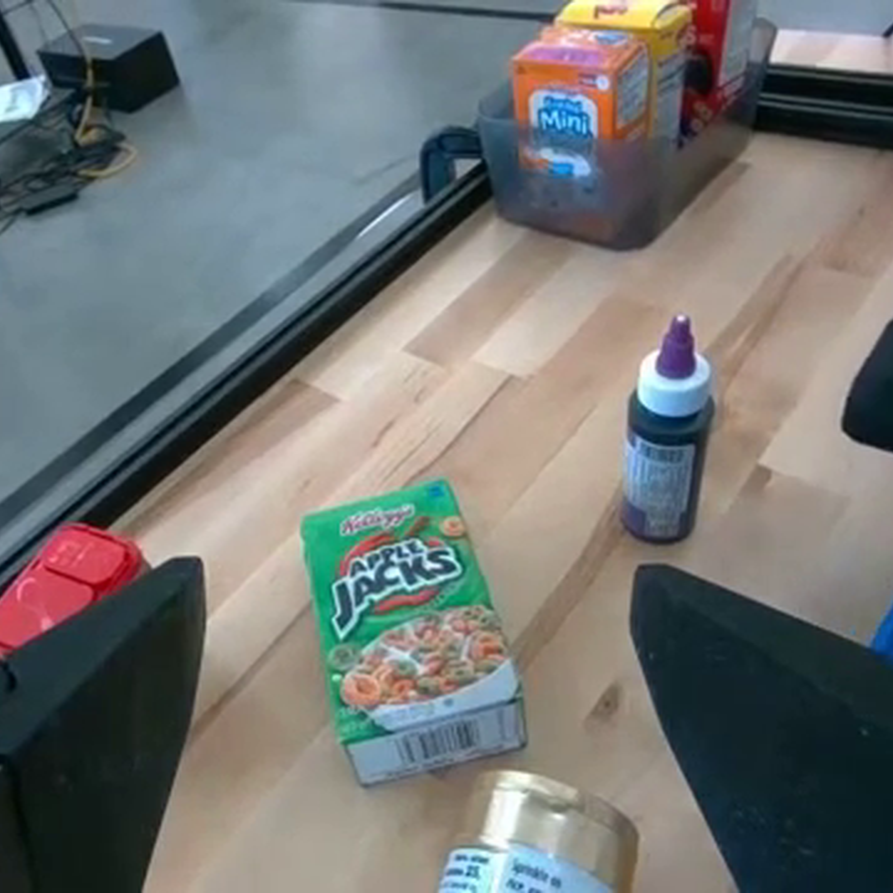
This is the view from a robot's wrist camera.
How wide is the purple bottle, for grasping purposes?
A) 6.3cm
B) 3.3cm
B
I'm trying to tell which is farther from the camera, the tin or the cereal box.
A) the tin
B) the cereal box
B
